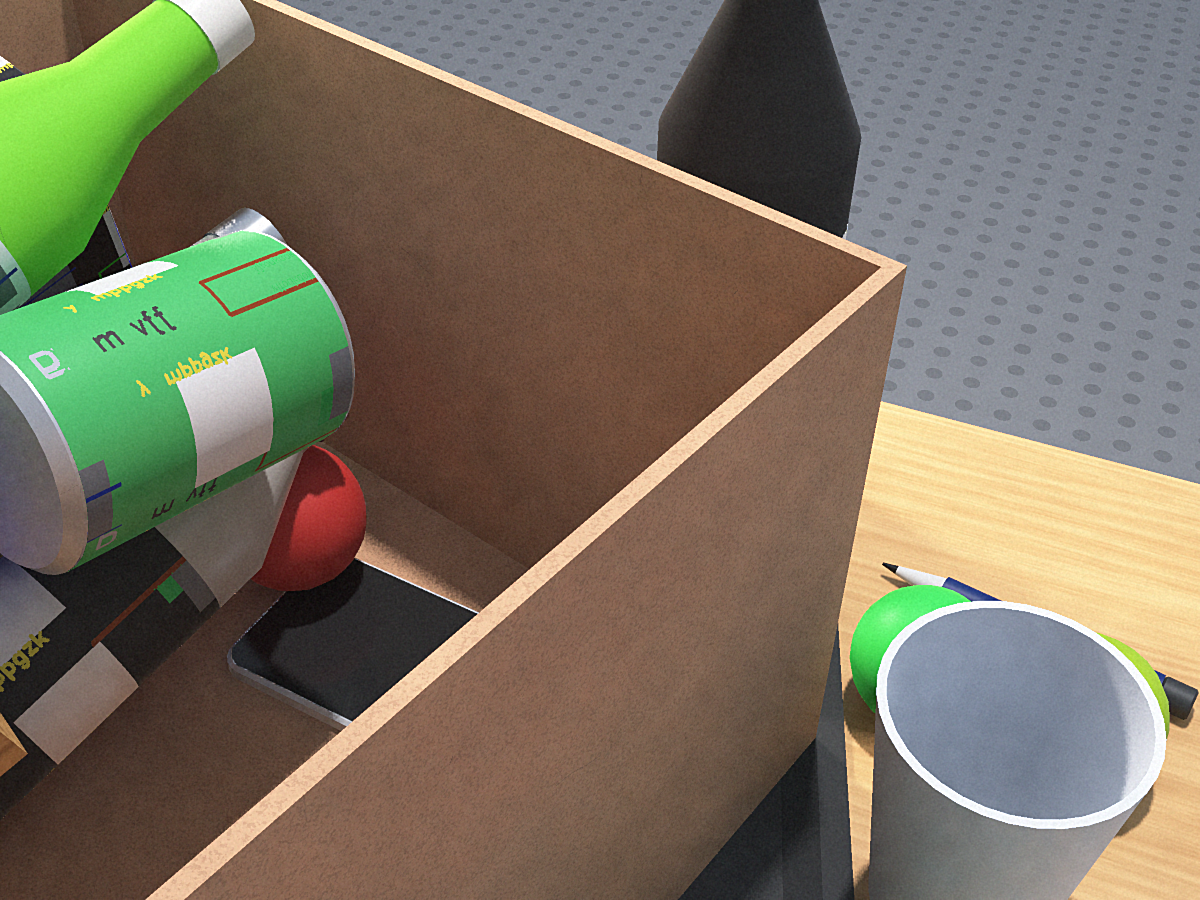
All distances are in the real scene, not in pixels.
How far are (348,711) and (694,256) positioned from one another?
225 millimetres

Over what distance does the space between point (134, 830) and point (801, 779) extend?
0.804ft

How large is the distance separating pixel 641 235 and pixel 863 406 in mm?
92

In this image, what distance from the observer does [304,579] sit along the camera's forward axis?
564 millimetres

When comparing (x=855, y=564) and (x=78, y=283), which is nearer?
(x=78, y=283)

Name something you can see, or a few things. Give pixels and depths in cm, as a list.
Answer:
- can [161,393]: 40.2 cm

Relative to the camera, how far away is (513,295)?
1.708 ft

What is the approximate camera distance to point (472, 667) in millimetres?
303

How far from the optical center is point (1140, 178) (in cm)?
217.9

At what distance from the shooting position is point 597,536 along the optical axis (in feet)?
1.063

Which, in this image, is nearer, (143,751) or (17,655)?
(17,655)

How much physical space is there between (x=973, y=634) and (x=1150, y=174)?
75.78 inches

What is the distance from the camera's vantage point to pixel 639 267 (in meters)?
0.470

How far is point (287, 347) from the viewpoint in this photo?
434mm

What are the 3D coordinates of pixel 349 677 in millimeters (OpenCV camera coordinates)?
(-98, 89, 557)

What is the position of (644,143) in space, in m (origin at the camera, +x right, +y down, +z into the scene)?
(0.069, -0.478, 2.231)

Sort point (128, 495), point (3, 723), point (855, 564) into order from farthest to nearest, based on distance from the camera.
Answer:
point (855, 564)
point (3, 723)
point (128, 495)

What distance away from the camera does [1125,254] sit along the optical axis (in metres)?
2.024
